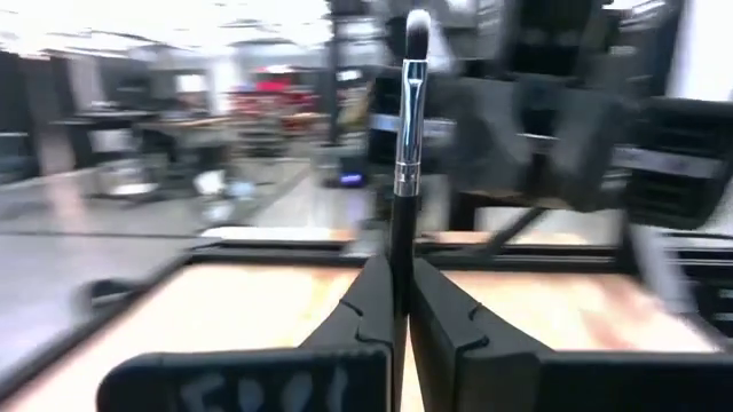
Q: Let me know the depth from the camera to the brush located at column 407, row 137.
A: 0.3 ft
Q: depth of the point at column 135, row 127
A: 12.7 ft
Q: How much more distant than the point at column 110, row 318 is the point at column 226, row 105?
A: 12.3 ft
